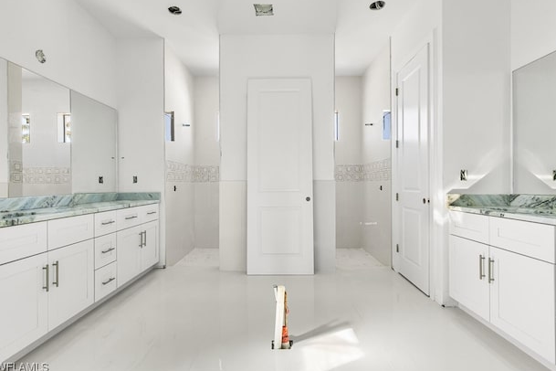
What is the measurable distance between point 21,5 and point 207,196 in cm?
341

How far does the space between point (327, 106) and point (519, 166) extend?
199 centimetres

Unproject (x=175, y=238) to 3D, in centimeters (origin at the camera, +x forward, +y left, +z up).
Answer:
(450, 138, -72)

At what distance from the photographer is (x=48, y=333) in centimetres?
213

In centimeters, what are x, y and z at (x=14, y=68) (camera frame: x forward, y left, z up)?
(249, 198, 88)

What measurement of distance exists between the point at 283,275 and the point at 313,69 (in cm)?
241

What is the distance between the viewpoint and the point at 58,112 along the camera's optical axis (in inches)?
119

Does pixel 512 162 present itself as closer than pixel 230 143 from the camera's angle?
Yes

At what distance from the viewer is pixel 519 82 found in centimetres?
269

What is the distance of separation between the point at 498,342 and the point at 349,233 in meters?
3.30

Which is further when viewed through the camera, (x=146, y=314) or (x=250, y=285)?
(x=250, y=285)

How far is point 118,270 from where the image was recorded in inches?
119

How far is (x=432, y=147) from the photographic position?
9.72ft

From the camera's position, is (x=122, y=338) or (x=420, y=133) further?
(x=420, y=133)

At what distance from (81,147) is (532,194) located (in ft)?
13.3

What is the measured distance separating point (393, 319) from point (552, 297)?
1.07 m

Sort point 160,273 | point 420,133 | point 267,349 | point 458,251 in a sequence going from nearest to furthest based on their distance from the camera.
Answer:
point 267,349, point 458,251, point 420,133, point 160,273

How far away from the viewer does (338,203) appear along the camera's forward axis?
5.44 metres

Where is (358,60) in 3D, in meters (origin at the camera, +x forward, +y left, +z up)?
(4.83, -1.17, 1.82)

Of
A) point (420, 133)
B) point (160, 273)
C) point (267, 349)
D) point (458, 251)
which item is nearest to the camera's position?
point (267, 349)

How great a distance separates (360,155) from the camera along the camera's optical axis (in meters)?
5.42

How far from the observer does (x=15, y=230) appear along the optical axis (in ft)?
5.96

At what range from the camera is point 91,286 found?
2.57 metres
